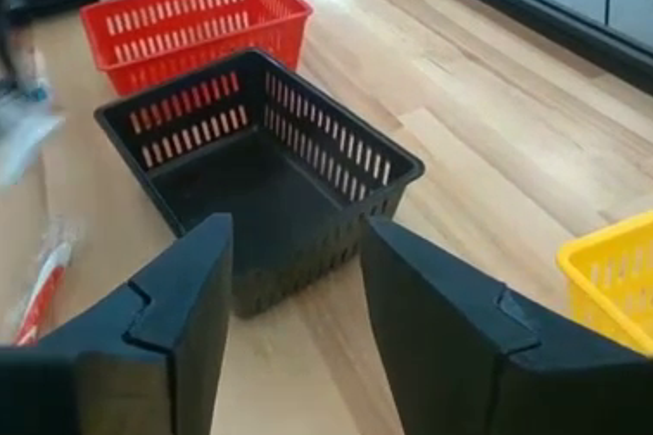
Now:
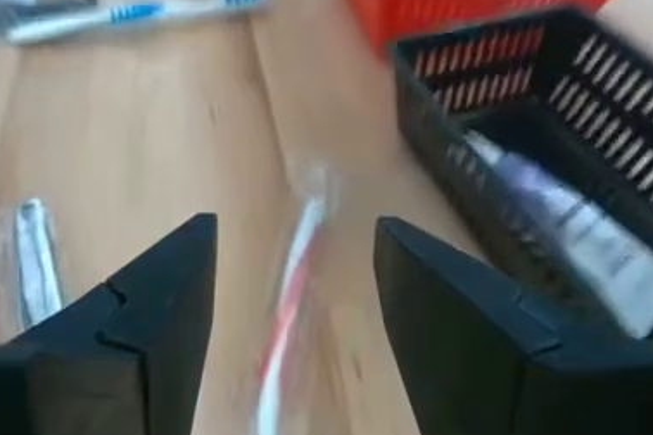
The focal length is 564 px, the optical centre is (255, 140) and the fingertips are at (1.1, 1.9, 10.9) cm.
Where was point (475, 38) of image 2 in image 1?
[177, 93]
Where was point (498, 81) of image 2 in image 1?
[219, 120]
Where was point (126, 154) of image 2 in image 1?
out of view
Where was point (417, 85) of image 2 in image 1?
[120, 142]
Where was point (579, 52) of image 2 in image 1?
[265, 84]
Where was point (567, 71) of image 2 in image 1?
[265, 100]
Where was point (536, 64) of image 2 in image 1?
[243, 100]
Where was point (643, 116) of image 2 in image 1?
[313, 124]
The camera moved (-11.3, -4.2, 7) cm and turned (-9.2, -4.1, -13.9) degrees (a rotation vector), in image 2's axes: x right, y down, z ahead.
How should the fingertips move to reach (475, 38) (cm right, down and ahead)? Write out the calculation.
Same point in image 1: (177, 93)
Lens distortion: small
Corrected for the turn = (177, 93) rotated by (9.2, 4.1, 13.9) degrees = (241, -12)
Parallax in x = 241 - 475 = -234 px
Pixels from centre = 241 - 255 = -14 px
Depth = (focal length × move right - pixels from centre × move ahead) / parallax = (564 × (-11.3) - (-14) × 7) / (-234) = (-6373.2 - (-98)) / (-234) = -6275.2 / (-234) = 26.8 cm
Right of the camera ≈ 10.6 cm
Down from the camera ≈ -4.9 cm
From the fingertips = (right, down, depth) - fingertips = (10.6, -4.9, 26.8) - (1.1, 1.9, 10.9) = (9.5, -6.8, 15.9) cm
Between the fingers? no
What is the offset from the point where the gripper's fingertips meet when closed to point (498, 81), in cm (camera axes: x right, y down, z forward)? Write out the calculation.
Same point in image 1: (219, 120)
Lens distortion: small
Corrected for the turn = (219, 120) rotated by (9.2, 4.1, 13.9) degrees = (276, 26)
Parallax in x = 276 - 498 = -222 px
Pixels from centre = 276 - 255 = 21 px
Depth = (focal length × move right - pixels from centre × move ahead) / parallax = (564 × (-11.3) - 21 × 7) / (-222) = (-6373.2 - 147) / (-222) = -6520.2 / (-222) = 29.4 cm
Right of the camera = (x - centre x) × depth / focal length = (498 - 255) × 29.4 / 564 = 12.7 cm
Down from the camera = (y - centre y) × depth / focal length = (81 - 140) × 29.4 / 564 = -3.1 cm
From the fingertips = (right, down, depth) - fingertips = (12.7, -3.1, 29.4) - (1.1, 1.9, 10.9) = (11.6, -5.0, 18.5) cm
Between the fingers? no
